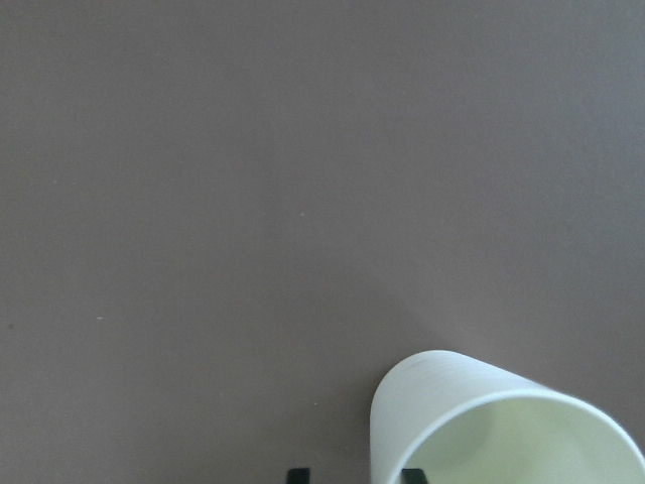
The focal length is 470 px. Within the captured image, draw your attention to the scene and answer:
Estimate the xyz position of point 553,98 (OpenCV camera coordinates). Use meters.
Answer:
(0.102, -0.064, 0.206)

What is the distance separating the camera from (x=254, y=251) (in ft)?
0.663

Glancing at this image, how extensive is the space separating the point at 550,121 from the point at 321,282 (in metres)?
0.123

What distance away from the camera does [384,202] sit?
204 mm

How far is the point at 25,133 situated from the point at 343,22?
0.143 m

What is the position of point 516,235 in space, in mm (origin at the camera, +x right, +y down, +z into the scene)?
(85, -4, 207)

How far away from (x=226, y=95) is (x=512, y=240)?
13.9 cm

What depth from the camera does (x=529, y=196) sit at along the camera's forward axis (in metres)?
0.206

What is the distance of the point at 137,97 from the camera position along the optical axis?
0.199 metres

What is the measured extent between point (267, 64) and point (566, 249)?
154 mm

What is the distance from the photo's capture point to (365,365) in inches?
8.05

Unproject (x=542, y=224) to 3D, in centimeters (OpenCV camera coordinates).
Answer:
(9.7, -0.9, 20.7)

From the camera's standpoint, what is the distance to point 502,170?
0.206 meters

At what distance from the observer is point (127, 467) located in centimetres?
20.1

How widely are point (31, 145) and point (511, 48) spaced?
21.0 centimetres

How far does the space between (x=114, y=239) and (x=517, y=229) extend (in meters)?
0.175

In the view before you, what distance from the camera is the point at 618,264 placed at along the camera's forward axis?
8.22 inches

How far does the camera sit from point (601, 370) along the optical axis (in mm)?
209
